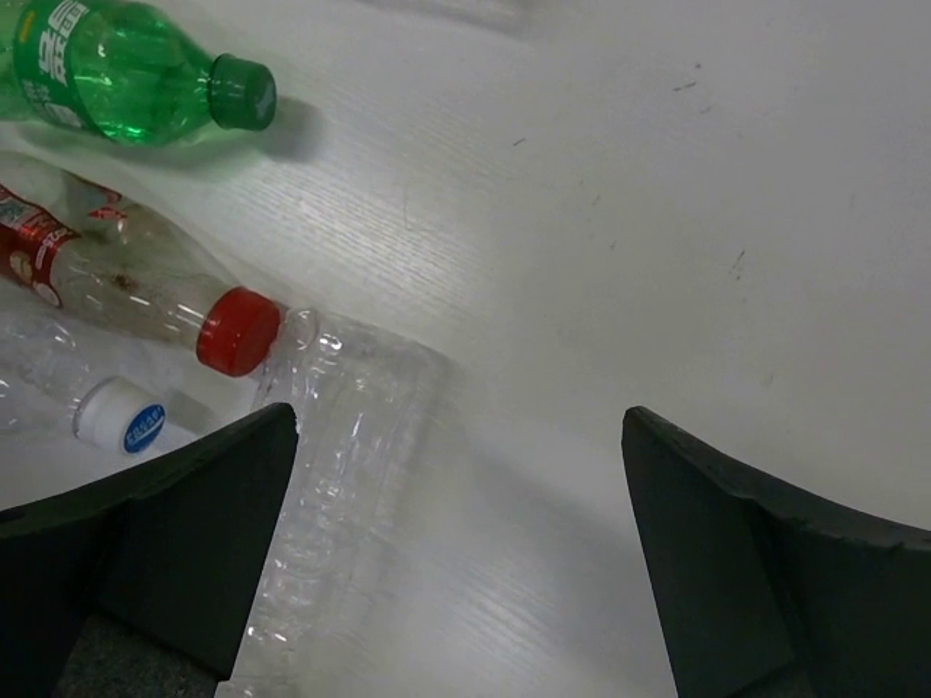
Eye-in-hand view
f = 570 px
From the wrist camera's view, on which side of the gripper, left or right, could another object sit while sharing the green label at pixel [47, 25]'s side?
left

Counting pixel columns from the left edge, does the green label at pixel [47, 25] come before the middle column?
yes

